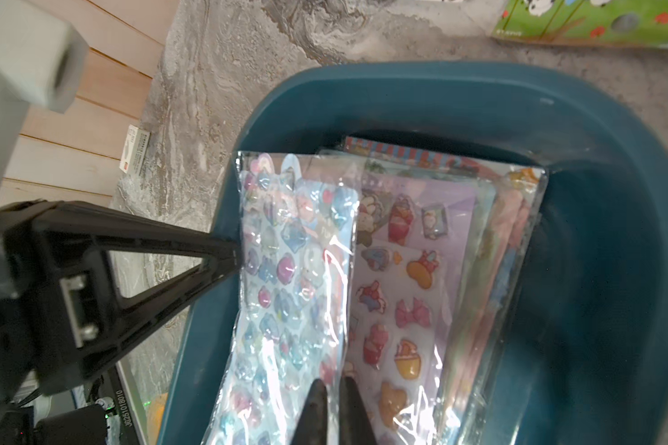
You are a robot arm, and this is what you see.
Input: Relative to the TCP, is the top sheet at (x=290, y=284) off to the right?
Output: No
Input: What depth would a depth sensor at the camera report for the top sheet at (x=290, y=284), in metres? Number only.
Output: 0.130
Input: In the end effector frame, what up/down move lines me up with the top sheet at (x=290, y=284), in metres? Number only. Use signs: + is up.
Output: 0.008
